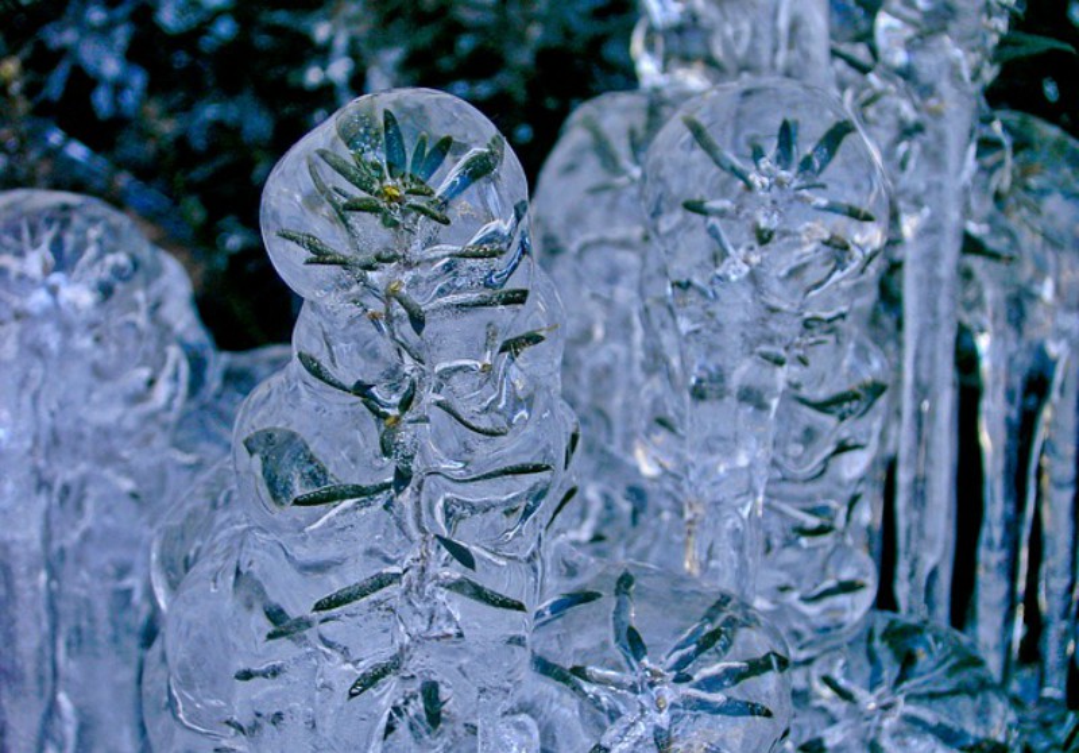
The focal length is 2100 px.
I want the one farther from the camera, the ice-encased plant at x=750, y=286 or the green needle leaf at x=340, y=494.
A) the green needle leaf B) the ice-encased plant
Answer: B)
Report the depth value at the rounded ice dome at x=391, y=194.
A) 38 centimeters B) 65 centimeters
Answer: A)
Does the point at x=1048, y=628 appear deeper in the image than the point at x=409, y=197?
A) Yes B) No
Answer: A)
